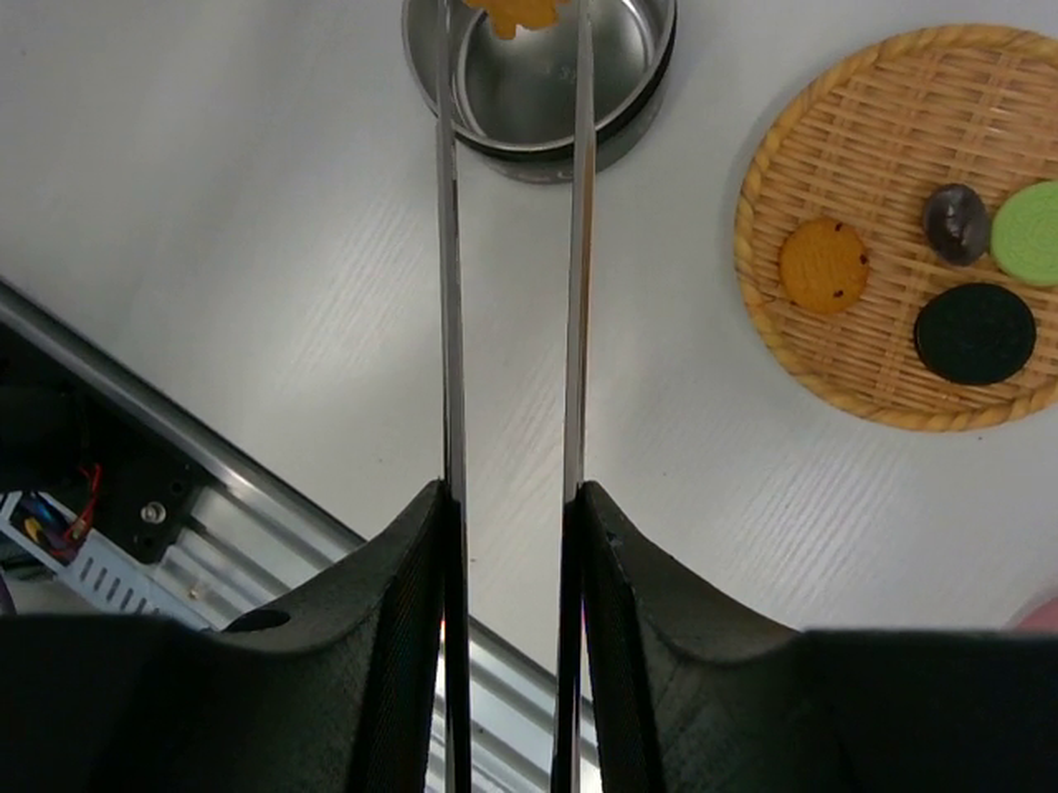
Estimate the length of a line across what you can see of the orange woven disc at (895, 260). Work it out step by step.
True size ≈ 17.2 cm
Opposite edges: (895, 37), (895, 427)
Apparent size = 427 - 37 = 390 px
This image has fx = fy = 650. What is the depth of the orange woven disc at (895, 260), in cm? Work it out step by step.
Depth = focal length · true size / apparent size = 650 · 17.2 / 390 = 28.7 cm
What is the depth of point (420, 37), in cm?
29.0
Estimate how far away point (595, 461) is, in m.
0.34
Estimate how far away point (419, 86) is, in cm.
28.4
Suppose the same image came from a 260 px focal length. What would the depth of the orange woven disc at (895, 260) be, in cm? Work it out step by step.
Depth = focal length · true size / apparent size = 260 · 17.2 / 390 = 11.5 cm
